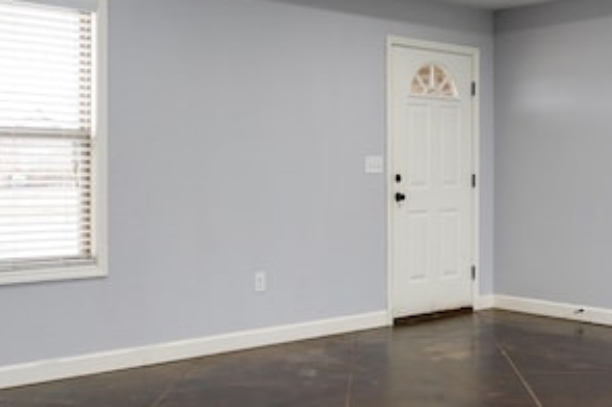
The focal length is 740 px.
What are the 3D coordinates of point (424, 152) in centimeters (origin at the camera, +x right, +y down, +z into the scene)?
(93, -41, 588)

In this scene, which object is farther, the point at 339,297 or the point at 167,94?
the point at 339,297

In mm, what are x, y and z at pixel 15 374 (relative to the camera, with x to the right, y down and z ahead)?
(-1561, 915, 3954)

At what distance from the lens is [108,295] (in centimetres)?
427

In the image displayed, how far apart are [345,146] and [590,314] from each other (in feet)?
7.58

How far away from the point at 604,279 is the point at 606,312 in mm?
247

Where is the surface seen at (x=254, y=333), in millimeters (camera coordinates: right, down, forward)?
(-346, 847, 4894)

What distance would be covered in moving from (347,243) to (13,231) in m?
2.36

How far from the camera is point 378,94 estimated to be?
5546mm

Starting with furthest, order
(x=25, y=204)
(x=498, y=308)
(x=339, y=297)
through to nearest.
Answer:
1. (x=498, y=308)
2. (x=339, y=297)
3. (x=25, y=204)

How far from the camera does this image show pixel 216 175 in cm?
469

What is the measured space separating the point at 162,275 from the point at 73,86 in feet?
4.07

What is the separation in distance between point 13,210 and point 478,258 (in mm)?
3838

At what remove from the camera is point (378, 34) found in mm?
5527

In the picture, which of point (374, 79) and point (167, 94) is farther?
point (374, 79)

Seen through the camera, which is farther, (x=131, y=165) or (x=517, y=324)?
(x=517, y=324)

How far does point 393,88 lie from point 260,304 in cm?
195

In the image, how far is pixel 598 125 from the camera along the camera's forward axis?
5.73 meters

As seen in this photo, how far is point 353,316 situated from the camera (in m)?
5.44

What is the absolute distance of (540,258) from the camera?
6120 mm

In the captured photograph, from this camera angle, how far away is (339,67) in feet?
17.4

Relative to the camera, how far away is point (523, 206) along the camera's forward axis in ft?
20.4

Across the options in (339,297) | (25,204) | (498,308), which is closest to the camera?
(25,204)
